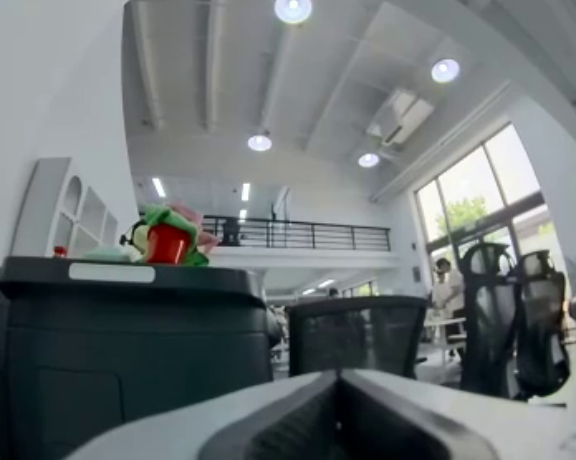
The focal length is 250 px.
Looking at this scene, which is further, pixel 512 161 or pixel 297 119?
pixel 297 119

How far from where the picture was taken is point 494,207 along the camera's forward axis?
170.55 inches

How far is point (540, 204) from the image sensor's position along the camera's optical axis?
331.9 centimetres

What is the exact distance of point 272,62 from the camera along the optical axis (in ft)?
16.109

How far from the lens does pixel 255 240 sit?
642.9 centimetres

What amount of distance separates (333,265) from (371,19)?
5438 millimetres

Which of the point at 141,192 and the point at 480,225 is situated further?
the point at 141,192

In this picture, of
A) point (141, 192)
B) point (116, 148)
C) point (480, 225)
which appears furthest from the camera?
point (141, 192)

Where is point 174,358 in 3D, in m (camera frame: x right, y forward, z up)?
(-0.196, 0.380, -0.210)

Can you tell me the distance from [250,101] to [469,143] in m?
5.242

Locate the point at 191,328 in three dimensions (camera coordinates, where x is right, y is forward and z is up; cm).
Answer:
(-17.1, 40.9, -16.7)

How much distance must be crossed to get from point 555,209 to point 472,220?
1984 millimetres

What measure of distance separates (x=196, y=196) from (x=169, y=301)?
6.401 metres

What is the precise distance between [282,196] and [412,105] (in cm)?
398.1

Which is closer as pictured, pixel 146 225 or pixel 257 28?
pixel 146 225

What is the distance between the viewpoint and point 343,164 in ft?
24.359

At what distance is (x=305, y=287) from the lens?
278.26 inches

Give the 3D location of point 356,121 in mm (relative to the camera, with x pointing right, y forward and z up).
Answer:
(1711, 6082, 2847)

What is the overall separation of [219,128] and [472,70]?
6331 mm

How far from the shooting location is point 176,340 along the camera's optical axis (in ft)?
1.286

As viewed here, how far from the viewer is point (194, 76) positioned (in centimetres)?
513.3

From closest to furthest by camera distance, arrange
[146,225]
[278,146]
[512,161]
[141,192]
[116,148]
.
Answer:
[146,225] < [116,148] < [512,161] < [141,192] < [278,146]

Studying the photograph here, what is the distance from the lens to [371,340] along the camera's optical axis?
0.700 m
